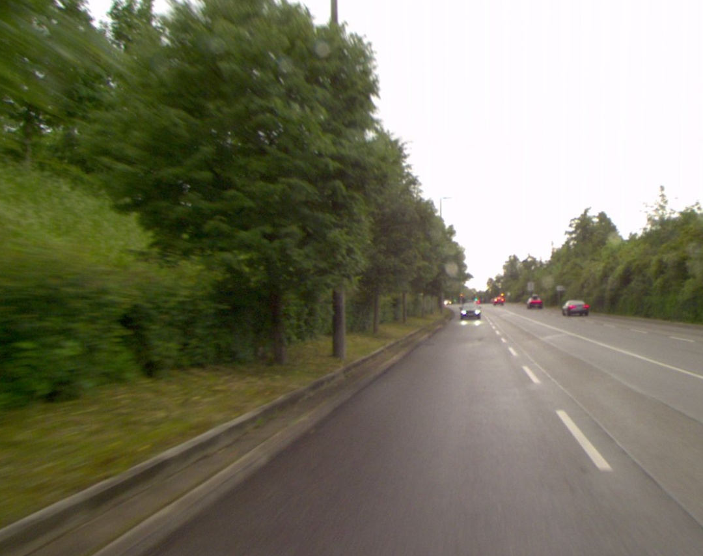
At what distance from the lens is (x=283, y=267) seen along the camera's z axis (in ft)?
34.9

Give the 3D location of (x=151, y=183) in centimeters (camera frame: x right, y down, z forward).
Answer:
(-352, -172, 1216)

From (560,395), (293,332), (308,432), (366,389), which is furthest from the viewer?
(293,332)

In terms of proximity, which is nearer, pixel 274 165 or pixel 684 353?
pixel 274 165

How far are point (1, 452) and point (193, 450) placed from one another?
1.49m

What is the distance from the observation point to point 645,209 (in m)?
41.2

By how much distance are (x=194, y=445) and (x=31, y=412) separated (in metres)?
1.58

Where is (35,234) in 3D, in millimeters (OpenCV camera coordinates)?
(-7724, -1033, 17231)

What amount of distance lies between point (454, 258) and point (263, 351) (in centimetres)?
2949

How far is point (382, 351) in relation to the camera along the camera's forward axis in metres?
17.0

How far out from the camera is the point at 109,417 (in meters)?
7.08

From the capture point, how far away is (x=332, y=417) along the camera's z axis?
903cm

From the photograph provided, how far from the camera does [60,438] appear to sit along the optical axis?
6176 mm

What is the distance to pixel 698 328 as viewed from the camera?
78.7ft

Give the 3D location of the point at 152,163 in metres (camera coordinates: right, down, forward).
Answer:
(-2.93, -1.76, 10.21)

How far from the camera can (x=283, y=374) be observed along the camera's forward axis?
11.3m

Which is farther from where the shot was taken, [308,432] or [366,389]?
[366,389]

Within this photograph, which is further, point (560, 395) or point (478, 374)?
point (478, 374)

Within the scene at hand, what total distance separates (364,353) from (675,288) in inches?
953

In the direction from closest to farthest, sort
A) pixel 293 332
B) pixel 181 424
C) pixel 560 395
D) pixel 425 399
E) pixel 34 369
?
1. pixel 34 369
2. pixel 181 424
3. pixel 560 395
4. pixel 425 399
5. pixel 293 332

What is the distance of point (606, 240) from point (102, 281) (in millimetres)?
67420

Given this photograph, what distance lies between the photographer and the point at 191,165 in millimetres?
9962

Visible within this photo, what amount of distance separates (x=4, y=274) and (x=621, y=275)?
44.8 meters
